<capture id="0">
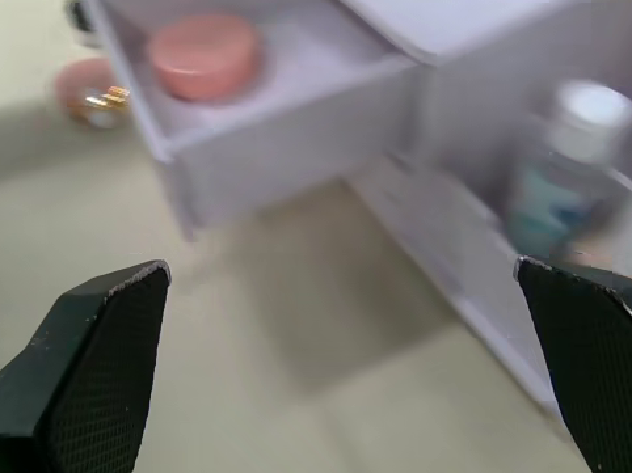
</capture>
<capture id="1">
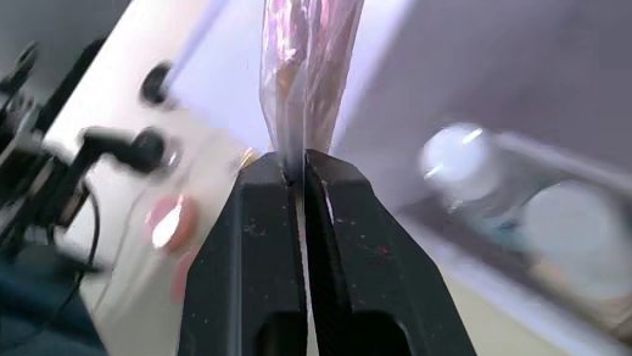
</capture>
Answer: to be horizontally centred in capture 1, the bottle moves left.
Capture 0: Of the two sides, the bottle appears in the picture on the right.
